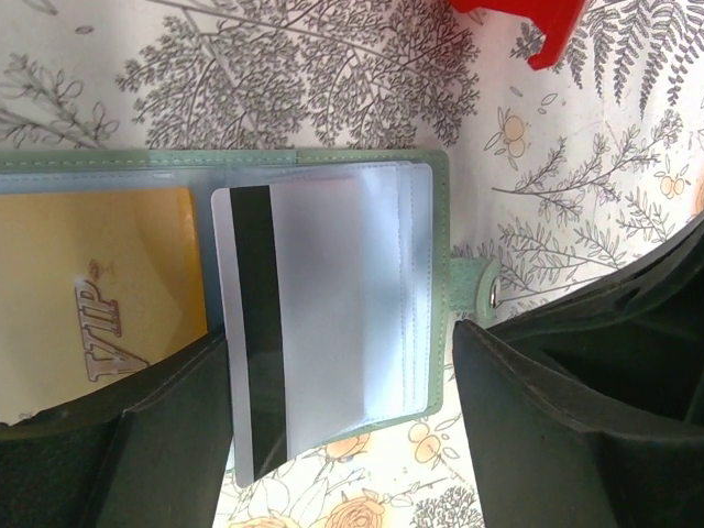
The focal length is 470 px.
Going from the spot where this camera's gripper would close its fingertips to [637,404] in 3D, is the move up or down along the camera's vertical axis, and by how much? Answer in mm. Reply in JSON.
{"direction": "down", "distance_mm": 21}

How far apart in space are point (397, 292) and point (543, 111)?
98 millimetres

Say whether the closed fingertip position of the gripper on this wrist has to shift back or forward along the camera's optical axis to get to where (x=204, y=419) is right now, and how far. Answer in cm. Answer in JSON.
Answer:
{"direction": "back", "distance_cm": 4.2}

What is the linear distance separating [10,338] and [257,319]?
6.6 centimetres

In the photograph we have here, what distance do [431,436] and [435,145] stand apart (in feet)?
0.387

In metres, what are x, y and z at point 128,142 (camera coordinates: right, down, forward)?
(-0.062, -0.034, 0.132)

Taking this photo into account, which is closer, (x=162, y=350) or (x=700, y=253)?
(x=700, y=253)

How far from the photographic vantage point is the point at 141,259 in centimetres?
13.6

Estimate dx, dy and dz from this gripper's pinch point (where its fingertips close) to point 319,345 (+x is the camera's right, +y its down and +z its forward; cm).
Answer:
(-1.0, 0.6, 0.3)

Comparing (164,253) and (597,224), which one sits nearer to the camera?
(164,253)

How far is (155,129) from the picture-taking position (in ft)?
0.440

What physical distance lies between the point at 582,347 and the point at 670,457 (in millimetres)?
106

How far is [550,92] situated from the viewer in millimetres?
192

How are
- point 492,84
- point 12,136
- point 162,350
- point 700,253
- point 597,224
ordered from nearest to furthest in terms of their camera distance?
point 700,253 → point 12,136 → point 162,350 → point 492,84 → point 597,224

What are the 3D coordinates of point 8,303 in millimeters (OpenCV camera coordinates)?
(-91, 10, 126)

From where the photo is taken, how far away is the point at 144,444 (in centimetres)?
7.8

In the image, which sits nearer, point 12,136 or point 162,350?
point 12,136

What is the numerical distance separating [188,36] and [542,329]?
0.140 metres

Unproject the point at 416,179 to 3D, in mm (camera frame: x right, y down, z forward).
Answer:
(23, -30, 171)

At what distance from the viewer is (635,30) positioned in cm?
20.7

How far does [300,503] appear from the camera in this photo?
0.575 feet

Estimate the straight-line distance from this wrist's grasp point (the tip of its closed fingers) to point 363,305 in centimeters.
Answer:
1.6

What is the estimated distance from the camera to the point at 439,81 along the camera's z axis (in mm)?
170

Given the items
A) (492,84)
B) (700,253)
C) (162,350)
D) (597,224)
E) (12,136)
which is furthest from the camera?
(597,224)

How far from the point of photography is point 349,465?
0.596 ft

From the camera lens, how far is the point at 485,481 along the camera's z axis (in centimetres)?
11.4

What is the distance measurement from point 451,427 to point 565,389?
119 mm
